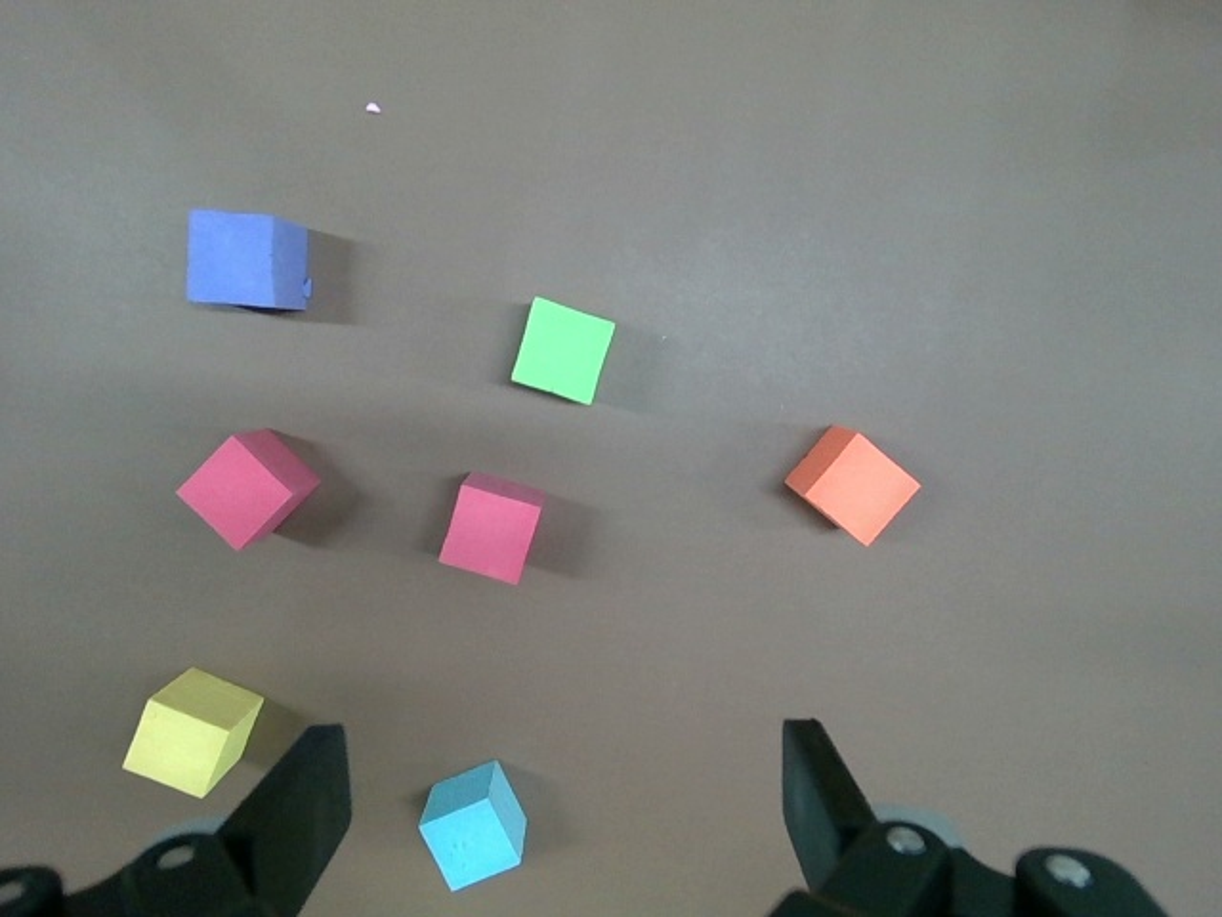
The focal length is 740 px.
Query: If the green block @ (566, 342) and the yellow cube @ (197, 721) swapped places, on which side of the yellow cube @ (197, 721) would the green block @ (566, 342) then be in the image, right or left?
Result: left
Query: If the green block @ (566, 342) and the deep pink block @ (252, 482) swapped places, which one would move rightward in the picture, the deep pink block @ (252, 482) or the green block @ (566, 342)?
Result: the deep pink block
